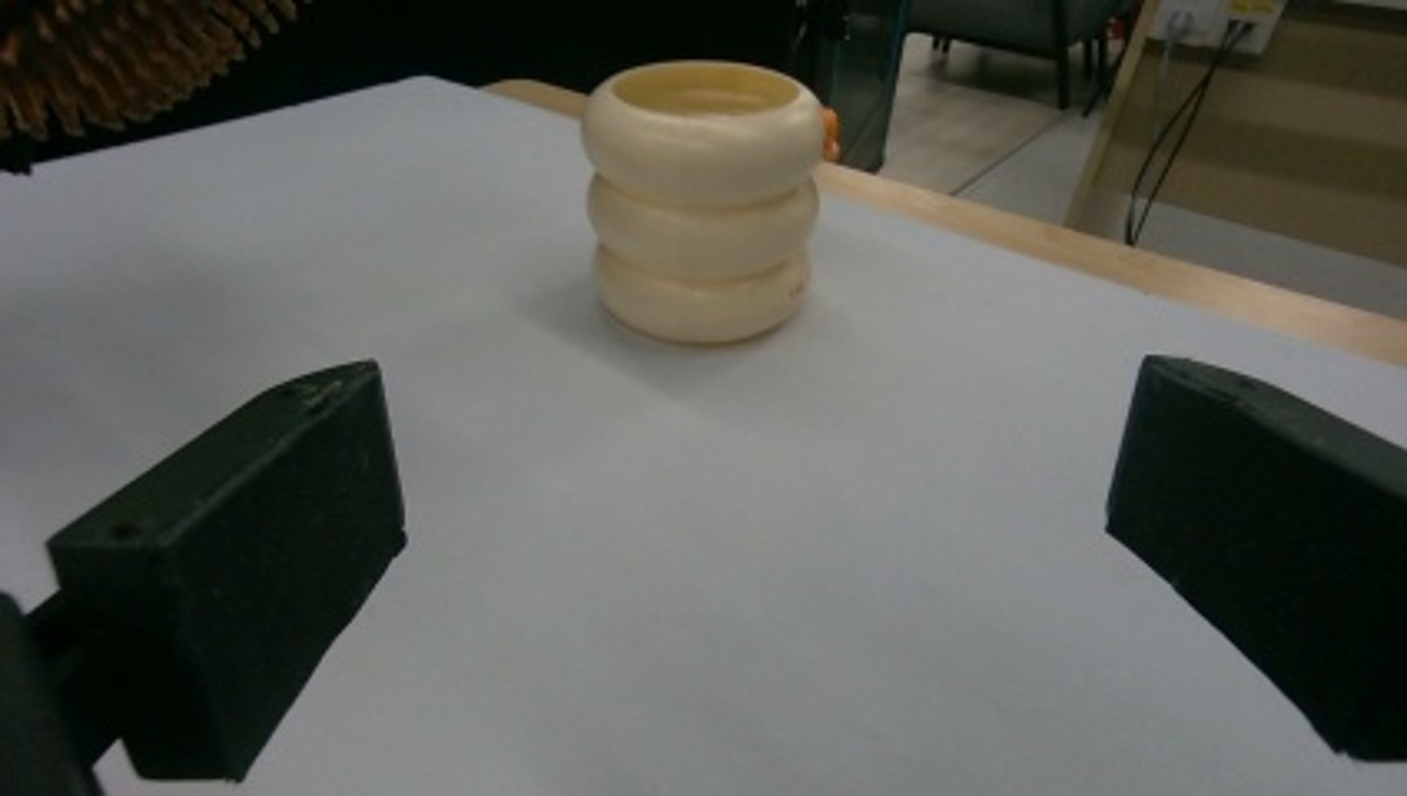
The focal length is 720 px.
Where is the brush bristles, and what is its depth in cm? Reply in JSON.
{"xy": [114, 48], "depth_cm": 20.9}
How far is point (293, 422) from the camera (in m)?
0.071
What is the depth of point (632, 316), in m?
0.325
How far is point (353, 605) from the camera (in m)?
0.079
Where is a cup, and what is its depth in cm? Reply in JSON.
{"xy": [708, 200], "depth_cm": 28.1}
